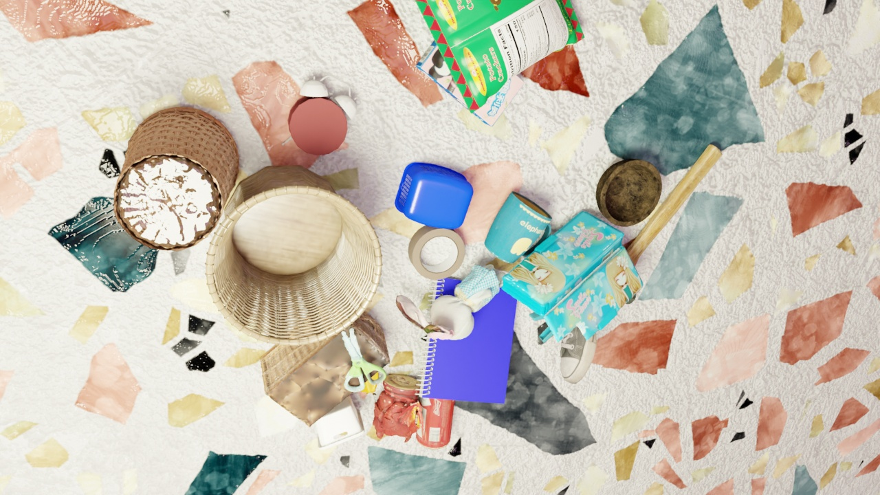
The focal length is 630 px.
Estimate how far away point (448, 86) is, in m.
0.962
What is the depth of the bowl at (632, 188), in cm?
112.5
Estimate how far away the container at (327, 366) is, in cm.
104.3
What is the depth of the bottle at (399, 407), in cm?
113.3
